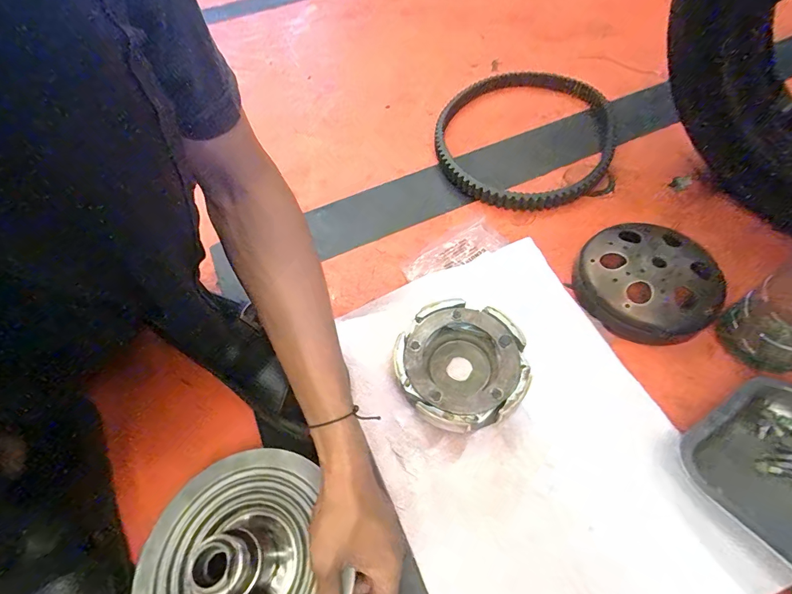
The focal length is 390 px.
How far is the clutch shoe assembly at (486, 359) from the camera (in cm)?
43.1
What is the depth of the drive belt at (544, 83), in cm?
65.7
